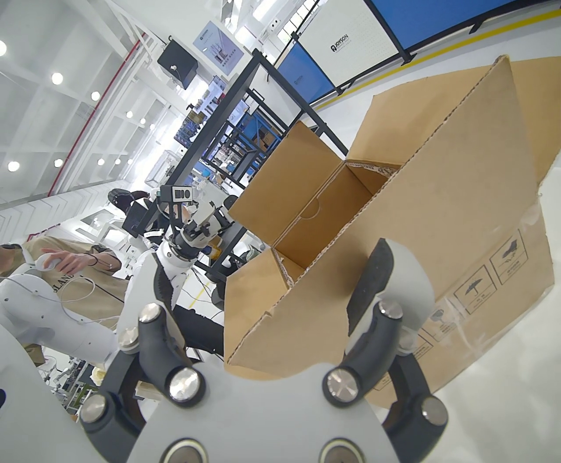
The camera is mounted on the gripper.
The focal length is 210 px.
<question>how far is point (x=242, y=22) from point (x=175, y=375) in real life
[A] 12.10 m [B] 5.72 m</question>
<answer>B</answer>
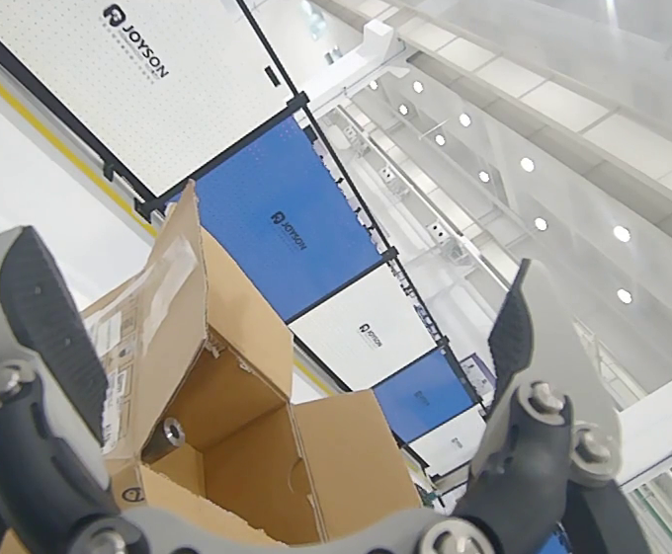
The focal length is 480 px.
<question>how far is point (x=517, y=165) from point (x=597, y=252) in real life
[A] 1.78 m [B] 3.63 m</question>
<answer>A</answer>
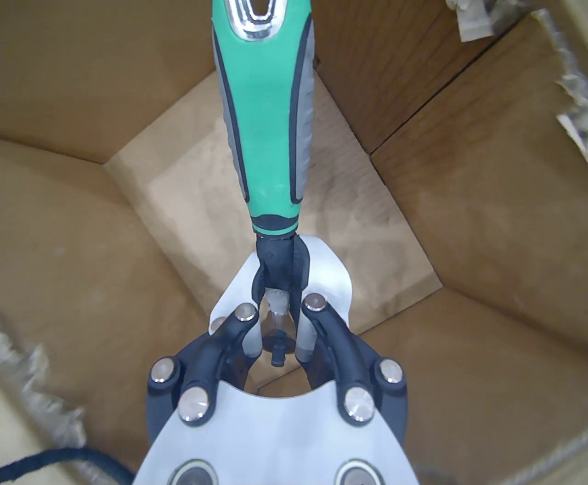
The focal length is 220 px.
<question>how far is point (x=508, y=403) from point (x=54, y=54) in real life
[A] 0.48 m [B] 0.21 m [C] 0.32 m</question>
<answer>C</answer>
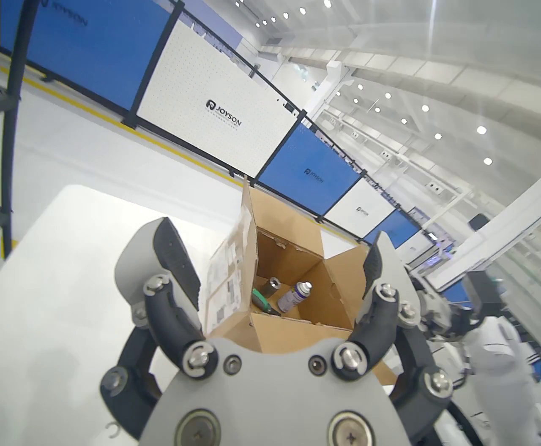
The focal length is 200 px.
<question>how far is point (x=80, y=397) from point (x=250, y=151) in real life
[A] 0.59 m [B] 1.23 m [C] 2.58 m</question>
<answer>C</answer>
